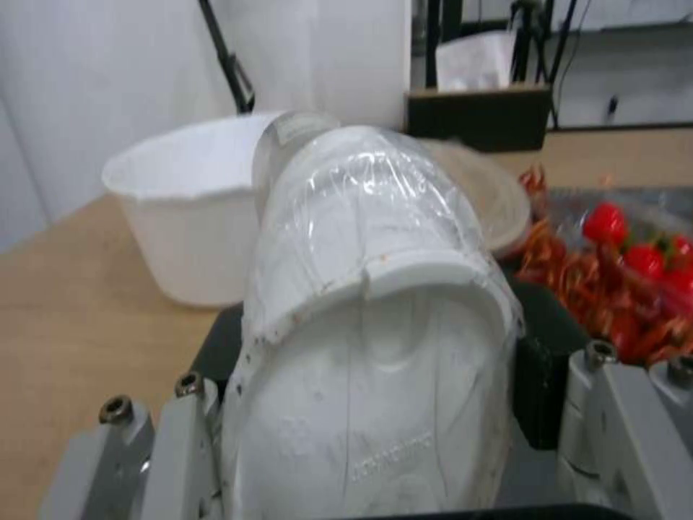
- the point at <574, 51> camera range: 238.8 centimeters.
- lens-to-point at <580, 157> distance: 55.0 centimeters.
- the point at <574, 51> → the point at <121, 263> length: 291.9 centimeters.
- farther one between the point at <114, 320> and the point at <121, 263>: The point at <121, 263>.
